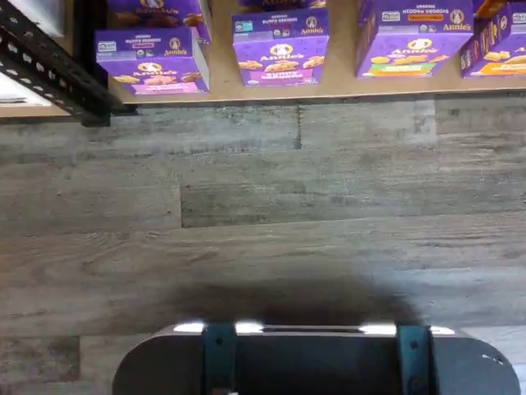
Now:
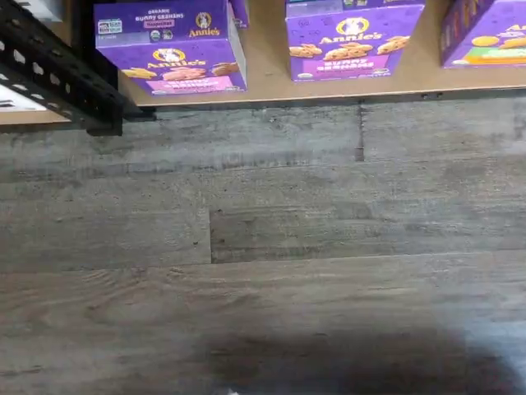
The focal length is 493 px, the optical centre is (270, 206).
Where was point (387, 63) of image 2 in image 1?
[313, 75]
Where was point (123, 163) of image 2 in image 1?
[111, 149]
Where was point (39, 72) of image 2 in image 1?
[52, 77]
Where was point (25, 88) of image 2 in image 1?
[41, 89]
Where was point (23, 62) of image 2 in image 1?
[42, 70]
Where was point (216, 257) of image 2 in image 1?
[185, 223]
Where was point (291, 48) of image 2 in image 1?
[240, 63]
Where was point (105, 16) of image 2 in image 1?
[104, 38]
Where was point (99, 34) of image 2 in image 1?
[99, 51]
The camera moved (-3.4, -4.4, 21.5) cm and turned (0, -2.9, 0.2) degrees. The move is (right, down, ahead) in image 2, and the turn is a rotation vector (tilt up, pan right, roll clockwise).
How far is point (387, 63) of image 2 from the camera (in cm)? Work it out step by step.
Match in image 1: (313, 75)
Lens distortion: small
Corrected for the turn = (313, 75) rotated by (0, 2.9, -0.2) degrees = (338, 74)
Shift in x = 338 - 387 = -49 px
Pixels from centre = 338 - 270 = 68 px
Depth = (focal length * move right - pixels from centre * move ahead) / shift = (493 * (-3.4) - 68 * 21.5) / (-49) = (-1676.2 - 1462) / (-49) = -3138.2 / (-49) = 64.0 cm
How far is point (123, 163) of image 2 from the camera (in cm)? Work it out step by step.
Match in image 1: (111, 149)
Lens distortion: small
Corrected for the turn = (111, 149) rotated by (0, 2.9, -0.2) degrees = (138, 150)
Shift in x = 138 - 123 = 15 px
Pixels from centre = 138 - 270 = -132 px
Depth = (focal length * move right - pixels from centre * move ahead) / shift = (493 * (-3.4) - (-132) * 21.5) / 15 = (-1676.2 - (-2838)) / 15 = 1161.8 / 15 = 77.5 cm
